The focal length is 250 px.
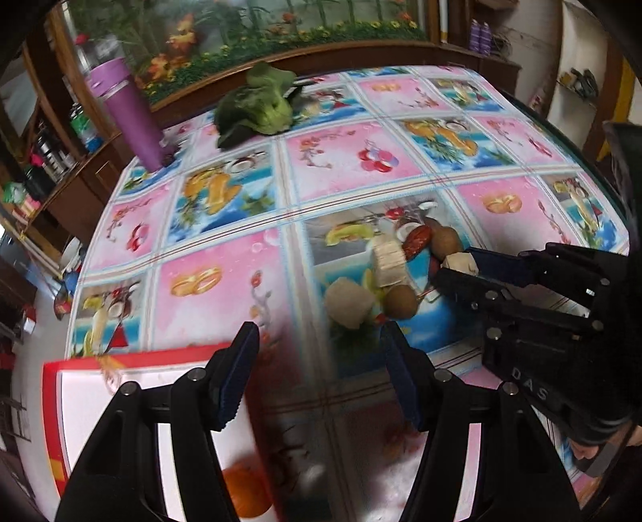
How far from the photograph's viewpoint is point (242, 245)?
0.664 feet

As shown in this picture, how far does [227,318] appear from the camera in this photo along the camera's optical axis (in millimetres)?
169

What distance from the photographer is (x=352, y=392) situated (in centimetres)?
13.1

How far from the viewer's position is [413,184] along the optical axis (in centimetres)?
20.8

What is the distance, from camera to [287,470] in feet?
0.36

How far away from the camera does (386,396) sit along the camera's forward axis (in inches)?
4.98

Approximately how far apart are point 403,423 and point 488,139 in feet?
1.12

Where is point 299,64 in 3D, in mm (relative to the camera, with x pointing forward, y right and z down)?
(832, -83, -897)

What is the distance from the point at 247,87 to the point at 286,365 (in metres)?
0.29

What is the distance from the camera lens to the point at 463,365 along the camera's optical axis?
0.13 metres

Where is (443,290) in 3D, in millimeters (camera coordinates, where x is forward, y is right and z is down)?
(153, 85, 18)

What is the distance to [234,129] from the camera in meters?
0.27

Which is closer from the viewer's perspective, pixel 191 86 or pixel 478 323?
pixel 478 323

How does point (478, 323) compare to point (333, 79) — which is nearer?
point (478, 323)

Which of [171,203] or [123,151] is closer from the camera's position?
[171,203]

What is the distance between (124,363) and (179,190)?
223mm

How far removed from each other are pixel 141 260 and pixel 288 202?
173 millimetres
